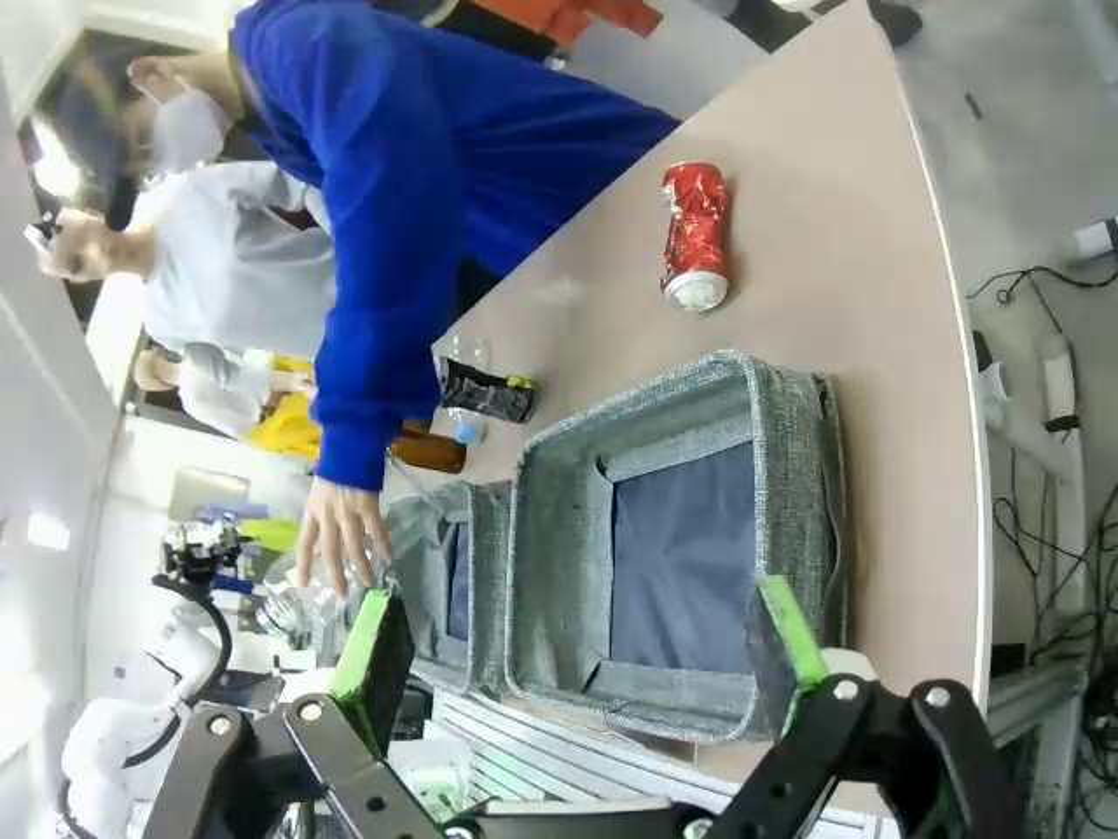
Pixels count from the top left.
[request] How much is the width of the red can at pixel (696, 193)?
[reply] The red can at pixel (696, 193): about 4.6 centimeters.
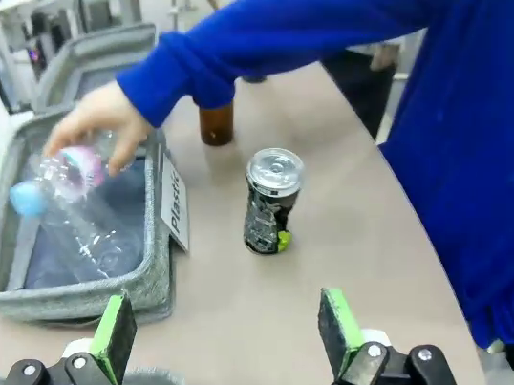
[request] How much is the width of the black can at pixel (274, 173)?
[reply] The black can at pixel (274, 173): about 4.7 centimeters.
